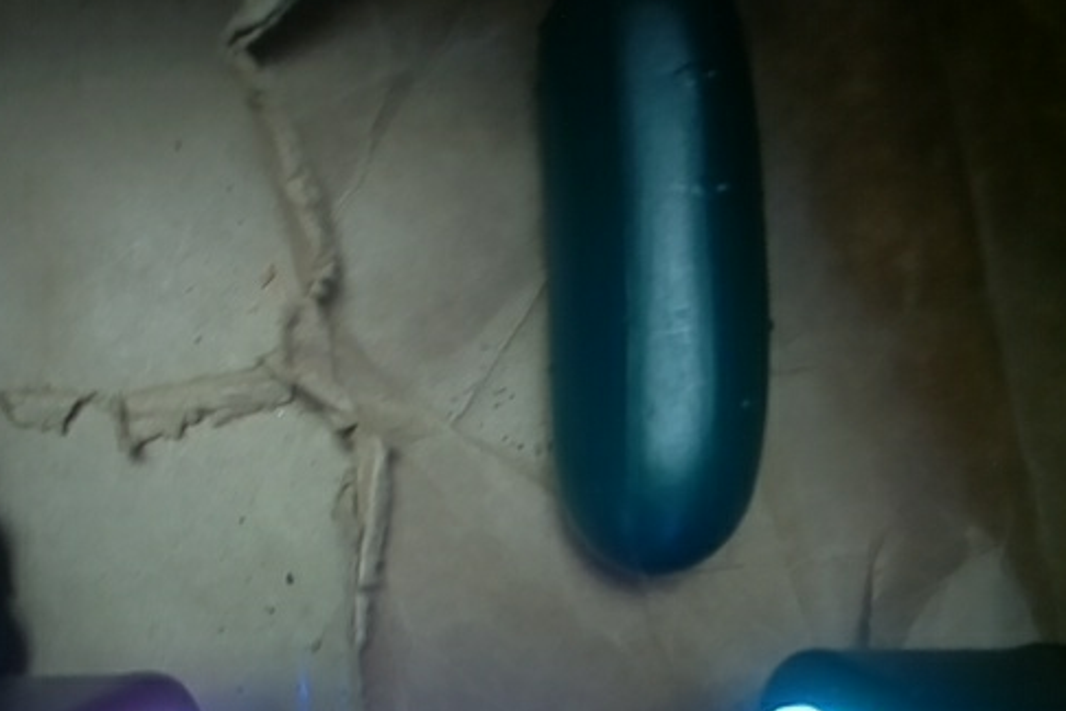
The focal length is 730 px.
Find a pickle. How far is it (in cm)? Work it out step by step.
Location: (652, 257)
Endpoints: (548, 262), (767, 252)
Size in pixels = √((767 - 548)² + (262 - 252)²) = 219 px
Real size ≈ 2.6 cm
Depth = focal length · real size / size in pixels = 730 · 2.6 / 219 = 8.7 cm
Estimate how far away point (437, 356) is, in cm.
9.5
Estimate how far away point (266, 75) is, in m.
0.094
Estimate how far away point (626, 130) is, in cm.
8.1
